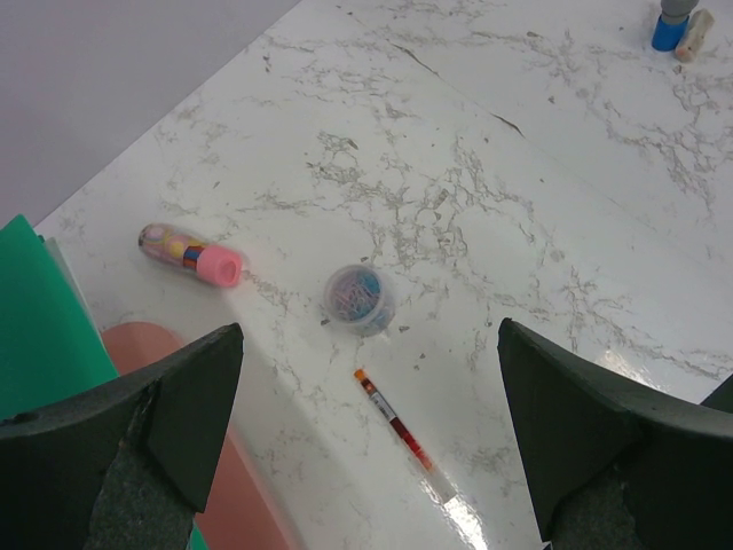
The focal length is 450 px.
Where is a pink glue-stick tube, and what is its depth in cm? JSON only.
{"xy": [214, 264], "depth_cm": 48.8}
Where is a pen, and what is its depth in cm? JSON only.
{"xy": [439, 484], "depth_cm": 39.5}
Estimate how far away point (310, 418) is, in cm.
44.5
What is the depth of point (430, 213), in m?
0.487
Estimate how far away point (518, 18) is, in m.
0.546
